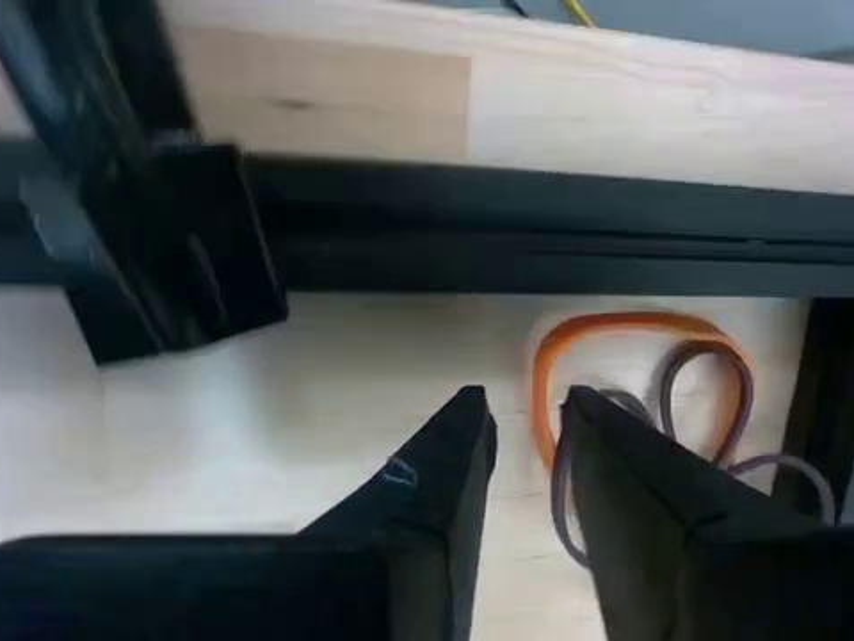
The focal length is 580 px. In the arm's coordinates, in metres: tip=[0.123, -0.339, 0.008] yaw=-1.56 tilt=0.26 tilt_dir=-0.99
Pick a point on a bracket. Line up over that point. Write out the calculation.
Bracket: pixel (166, 250)
Where the gripper would land: (522, 395)
Offset right in the image ≈ -0.057 m
Offset up in the image ≈ 0.034 m
Image right, in the arm's axes = (cos(yaw), sin(yaw)) = (cos(-1.56), sin(-1.56)) = (0.011, -1.000)
Image up, in the arm's axes = (-sin(yaw), cos(yaw)) = (1.000, 0.011)
Move = offset right * image right + offset up * image up = -0.057 * (0.011, -1.000) + 0.034 * (1.000, 0.011) = (0.033, 0.057) m
Target = tip + move = (0.123, -0.339) + (0.033, 0.057) = (0.156, -0.282) m
Length of the move = sqrt(0.033^2 + 0.057^2) = 0.066 m
Lined up before the move (within 0.02 m)? 0.066 >= 0.02, so no
